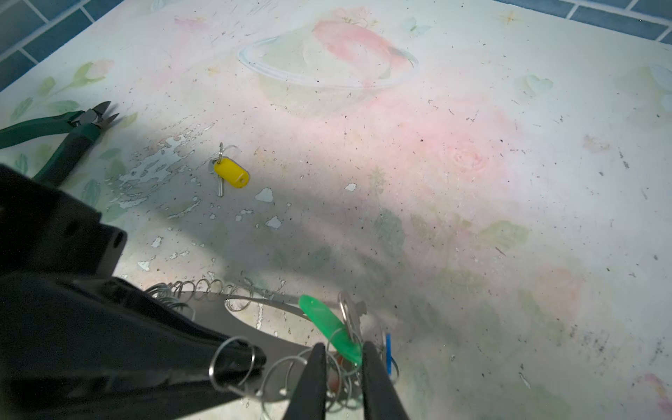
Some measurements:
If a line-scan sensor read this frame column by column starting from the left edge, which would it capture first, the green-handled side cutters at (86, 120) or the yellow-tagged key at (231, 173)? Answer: The green-handled side cutters
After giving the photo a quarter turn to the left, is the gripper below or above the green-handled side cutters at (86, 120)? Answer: Above
